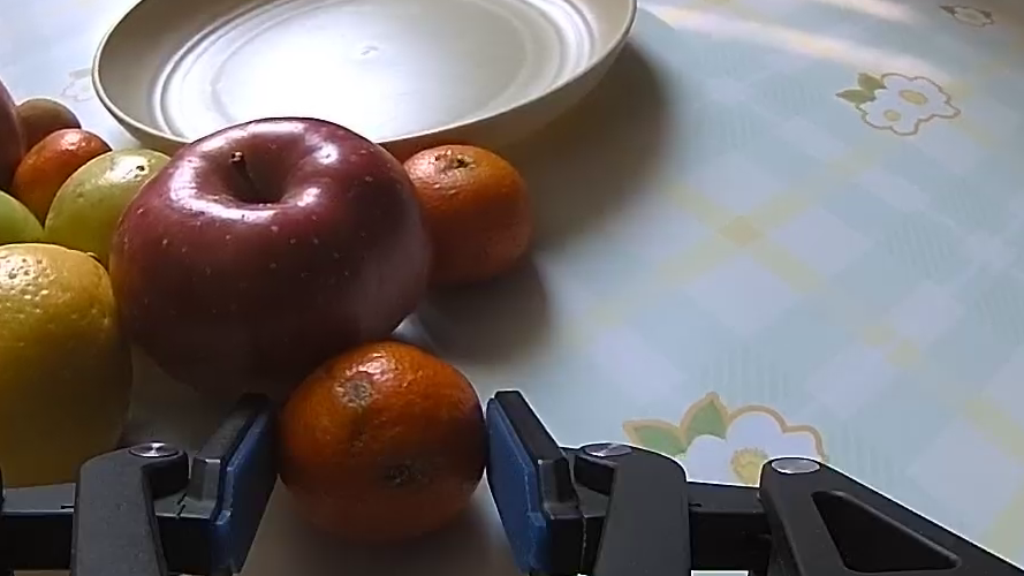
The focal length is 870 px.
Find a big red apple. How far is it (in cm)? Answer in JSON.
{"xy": [278, 249], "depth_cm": 16.2}
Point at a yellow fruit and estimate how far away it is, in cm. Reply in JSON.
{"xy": [8, 363], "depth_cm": 15.6}
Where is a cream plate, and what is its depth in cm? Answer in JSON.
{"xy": [418, 30], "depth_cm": 33.3}
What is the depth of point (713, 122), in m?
0.267
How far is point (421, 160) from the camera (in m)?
0.219
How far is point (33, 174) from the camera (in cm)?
24.5
